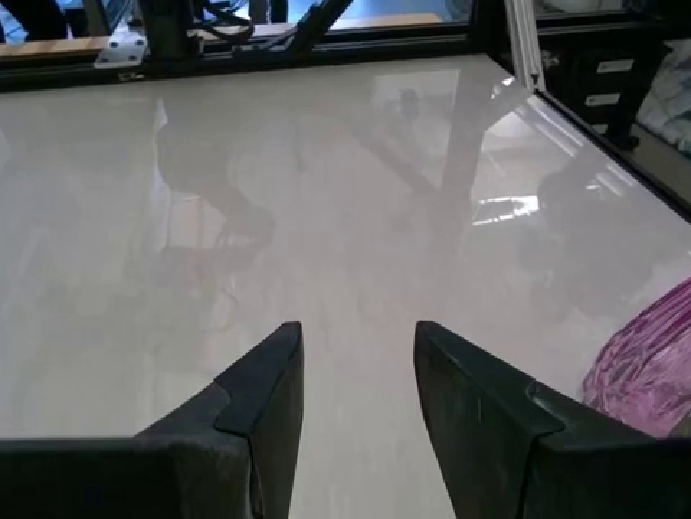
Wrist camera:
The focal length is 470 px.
**Is the spot at pixel (321, 74) further back in the scene than the spot at pixel (320, 216)? (Y/N)**
Y

**Can you tell if the spot at pixel (590, 369) is more than 0.5 m away from the camera? (Y/N)**
N

**The spot at pixel (464, 459): more than 0.2 m from the lens or not? (Y/N)**
N

**Depth reading at the spot at pixel (301, 108)? [metres] Just the number.**
0.45

